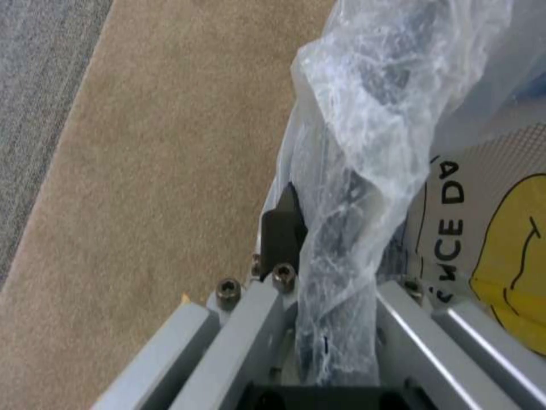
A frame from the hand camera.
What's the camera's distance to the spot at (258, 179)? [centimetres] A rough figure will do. 43 centimeters.
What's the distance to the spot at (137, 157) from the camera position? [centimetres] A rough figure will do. 43 centimeters.
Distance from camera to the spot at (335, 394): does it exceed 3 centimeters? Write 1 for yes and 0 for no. 1
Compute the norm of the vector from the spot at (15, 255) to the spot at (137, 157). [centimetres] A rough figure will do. 22 centimeters.
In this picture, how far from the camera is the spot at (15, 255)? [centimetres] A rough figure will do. 42 centimeters.
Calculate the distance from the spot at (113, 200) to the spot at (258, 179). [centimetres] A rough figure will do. 22 centimeters.
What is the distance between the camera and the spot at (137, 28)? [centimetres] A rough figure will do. 47 centimeters.
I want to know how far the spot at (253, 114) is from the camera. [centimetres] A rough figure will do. 45 centimeters.
